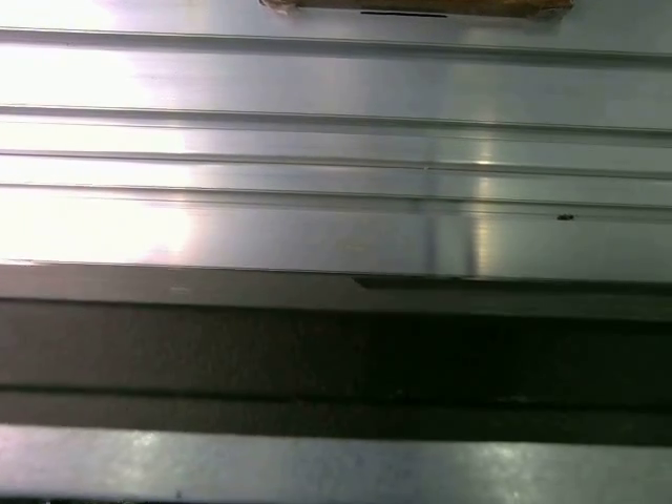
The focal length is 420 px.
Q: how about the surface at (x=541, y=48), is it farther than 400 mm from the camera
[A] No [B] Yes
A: [A]
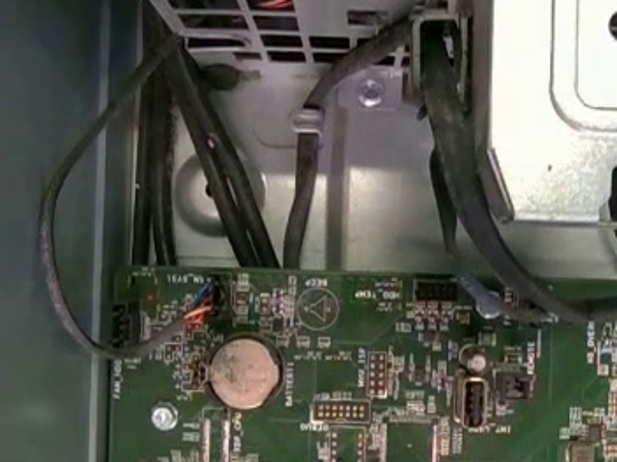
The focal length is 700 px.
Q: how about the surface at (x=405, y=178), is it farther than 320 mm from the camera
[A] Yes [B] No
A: [B]
